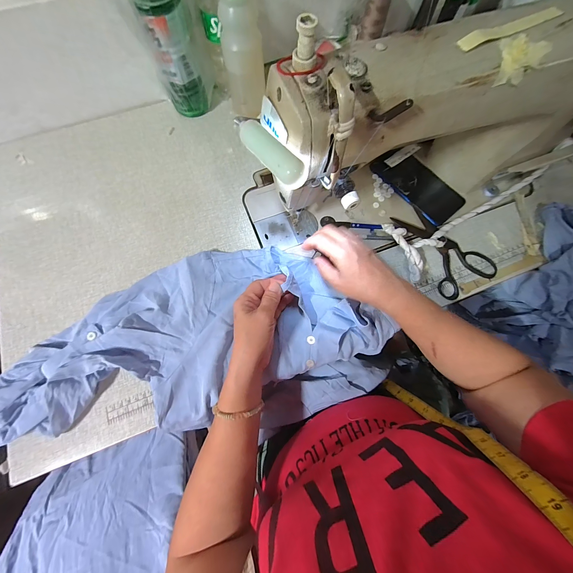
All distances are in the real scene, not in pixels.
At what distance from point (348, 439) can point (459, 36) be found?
42.0cm

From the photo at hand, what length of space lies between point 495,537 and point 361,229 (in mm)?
347

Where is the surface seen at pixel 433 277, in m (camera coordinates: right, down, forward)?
(0.225, -0.014, 0.384)

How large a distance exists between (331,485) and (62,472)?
541 mm

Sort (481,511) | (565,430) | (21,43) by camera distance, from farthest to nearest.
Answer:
1. (21,43)
2. (565,430)
3. (481,511)

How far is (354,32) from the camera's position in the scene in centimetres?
47.9

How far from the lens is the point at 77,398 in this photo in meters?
0.308

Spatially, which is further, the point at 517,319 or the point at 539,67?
the point at 517,319

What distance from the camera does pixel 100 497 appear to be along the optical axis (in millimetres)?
434

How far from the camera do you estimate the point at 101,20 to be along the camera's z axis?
1.148ft

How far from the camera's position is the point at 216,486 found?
10.52 inches

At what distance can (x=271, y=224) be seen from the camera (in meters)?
0.406

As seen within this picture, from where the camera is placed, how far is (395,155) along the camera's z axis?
0.433 meters

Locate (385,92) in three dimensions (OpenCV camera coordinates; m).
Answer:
(0.080, -0.158, 0.203)

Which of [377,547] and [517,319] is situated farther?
[517,319]

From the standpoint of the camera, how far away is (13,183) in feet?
1.369

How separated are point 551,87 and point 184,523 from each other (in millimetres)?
585

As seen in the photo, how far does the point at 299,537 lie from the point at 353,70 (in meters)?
0.383

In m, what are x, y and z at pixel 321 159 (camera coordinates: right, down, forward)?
(0.032, -0.116, 0.228)

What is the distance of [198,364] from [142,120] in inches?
17.71

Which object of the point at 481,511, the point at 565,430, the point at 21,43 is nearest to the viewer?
the point at 481,511

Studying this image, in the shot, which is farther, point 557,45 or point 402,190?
point 402,190

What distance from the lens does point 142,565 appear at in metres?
0.385
